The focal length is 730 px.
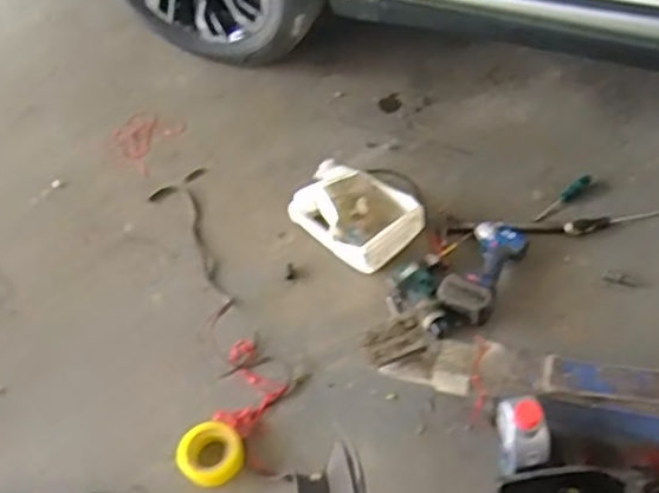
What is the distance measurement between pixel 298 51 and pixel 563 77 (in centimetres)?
78.3

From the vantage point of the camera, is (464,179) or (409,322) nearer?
(409,322)

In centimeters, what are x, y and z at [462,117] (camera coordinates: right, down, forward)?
(36.7, -35.6, 200.0)

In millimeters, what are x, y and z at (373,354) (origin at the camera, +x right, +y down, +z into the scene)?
(84, 206, 1383)

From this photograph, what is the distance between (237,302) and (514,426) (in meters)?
0.717

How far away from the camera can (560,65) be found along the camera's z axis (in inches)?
83.36

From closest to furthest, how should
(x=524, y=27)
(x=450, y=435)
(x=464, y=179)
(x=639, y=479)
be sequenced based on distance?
(x=639, y=479) < (x=450, y=435) < (x=524, y=27) < (x=464, y=179)

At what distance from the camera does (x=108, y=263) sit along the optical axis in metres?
1.828

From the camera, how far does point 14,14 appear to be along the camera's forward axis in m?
2.511

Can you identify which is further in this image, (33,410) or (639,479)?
(33,410)

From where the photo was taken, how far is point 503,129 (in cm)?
196.9

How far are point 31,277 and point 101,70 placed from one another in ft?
2.446

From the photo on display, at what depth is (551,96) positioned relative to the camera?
2.021 metres

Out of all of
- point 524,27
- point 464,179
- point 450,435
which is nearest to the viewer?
point 450,435

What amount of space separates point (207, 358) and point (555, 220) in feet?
2.845

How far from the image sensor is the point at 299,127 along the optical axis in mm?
2085

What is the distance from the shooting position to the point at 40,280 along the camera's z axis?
181.9cm

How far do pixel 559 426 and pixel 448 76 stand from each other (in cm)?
110.9

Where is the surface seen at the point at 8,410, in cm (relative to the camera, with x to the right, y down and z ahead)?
(-66.3, 34.4, 158.5)

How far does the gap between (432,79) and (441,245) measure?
0.621 metres

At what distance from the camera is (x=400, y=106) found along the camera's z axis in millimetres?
2034

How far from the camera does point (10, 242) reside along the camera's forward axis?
6.233 feet

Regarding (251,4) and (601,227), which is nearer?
(601,227)
